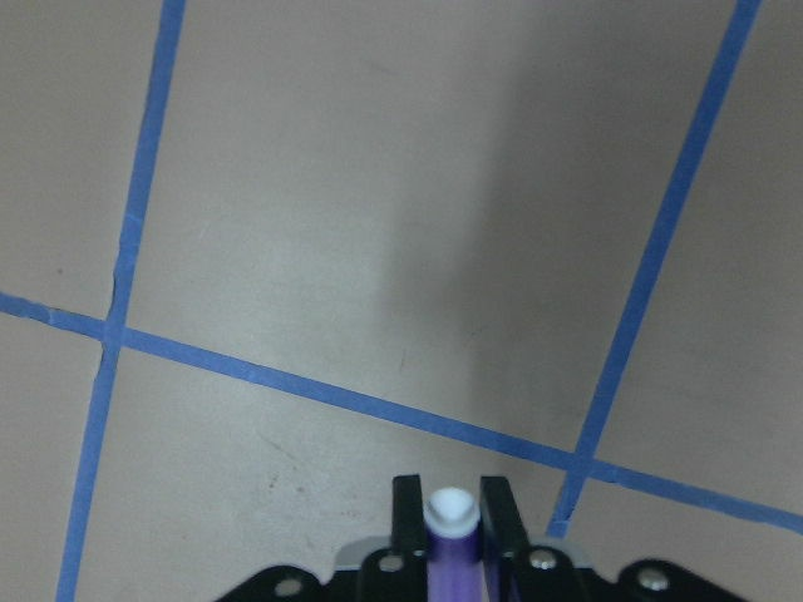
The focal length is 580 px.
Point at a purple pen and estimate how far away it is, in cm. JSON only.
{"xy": [449, 511], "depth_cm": 13.6}
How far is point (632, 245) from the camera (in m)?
0.272
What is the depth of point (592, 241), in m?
0.272
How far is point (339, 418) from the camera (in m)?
0.293
